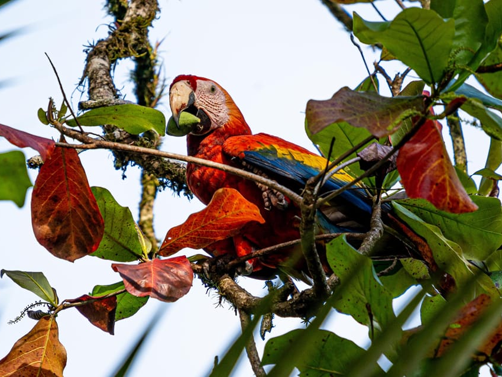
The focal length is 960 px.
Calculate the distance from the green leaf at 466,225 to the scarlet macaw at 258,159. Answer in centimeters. 42.9 cm
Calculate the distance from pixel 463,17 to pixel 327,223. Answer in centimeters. 53.1 cm
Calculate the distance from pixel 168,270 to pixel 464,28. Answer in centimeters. 50.9 cm
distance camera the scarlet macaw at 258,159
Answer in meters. 1.659 m
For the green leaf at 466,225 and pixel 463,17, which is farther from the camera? The green leaf at 466,225
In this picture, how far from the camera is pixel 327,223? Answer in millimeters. 1621 mm
